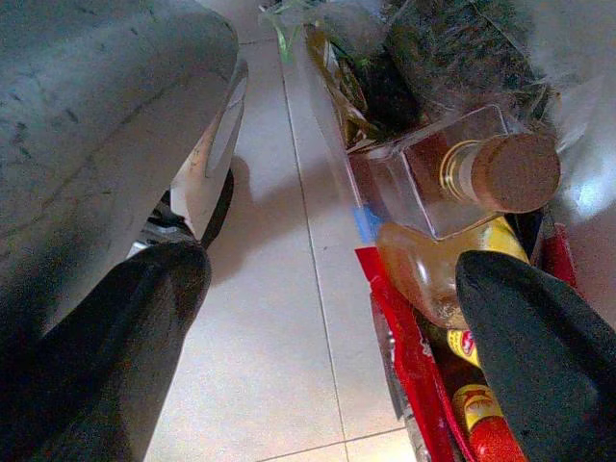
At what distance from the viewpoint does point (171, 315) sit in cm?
7.7

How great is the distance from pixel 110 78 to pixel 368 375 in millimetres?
572

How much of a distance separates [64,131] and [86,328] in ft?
0.119

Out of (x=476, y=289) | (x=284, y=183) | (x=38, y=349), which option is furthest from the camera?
(x=284, y=183)

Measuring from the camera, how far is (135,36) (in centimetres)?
9.7

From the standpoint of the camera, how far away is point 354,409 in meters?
0.592

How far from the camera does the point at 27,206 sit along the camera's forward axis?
6.5cm

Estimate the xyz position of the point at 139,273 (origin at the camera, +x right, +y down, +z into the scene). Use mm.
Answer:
(-32, 9, 73)

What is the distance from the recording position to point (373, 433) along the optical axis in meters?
0.604

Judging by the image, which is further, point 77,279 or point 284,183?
point 284,183

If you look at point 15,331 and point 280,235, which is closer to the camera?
point 15,331

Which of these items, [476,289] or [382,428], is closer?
[476,289]

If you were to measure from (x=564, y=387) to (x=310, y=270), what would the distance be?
50.2 cm

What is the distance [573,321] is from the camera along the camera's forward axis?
65 millimetres

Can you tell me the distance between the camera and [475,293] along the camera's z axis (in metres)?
0.089

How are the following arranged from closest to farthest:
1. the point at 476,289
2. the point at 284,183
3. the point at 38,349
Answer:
the point at 38,349 < the point at 476,289 < the point at 284,183

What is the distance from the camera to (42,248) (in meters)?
0.069

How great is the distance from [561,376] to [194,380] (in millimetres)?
597

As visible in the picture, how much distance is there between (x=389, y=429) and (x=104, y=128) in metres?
0.644

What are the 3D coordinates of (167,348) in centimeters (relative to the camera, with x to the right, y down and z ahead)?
(-2.8, 2.4, 7.7)

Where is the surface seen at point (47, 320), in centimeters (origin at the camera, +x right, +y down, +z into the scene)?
(-4.9, 1.7, 7.3)

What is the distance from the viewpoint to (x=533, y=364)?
0.229 feet
